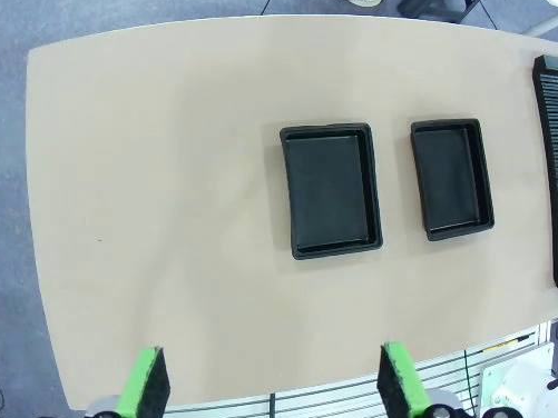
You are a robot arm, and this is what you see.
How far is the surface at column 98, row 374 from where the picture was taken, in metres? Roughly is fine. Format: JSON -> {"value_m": 0.55}
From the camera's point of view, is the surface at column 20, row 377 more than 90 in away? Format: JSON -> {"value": false}
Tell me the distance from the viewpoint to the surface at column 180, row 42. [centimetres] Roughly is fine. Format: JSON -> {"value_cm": 57}
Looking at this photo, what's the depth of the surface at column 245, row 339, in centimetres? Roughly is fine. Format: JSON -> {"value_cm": 59}
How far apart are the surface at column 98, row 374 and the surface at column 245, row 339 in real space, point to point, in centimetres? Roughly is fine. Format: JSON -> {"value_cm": 25}
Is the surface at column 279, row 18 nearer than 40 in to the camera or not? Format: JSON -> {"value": true}
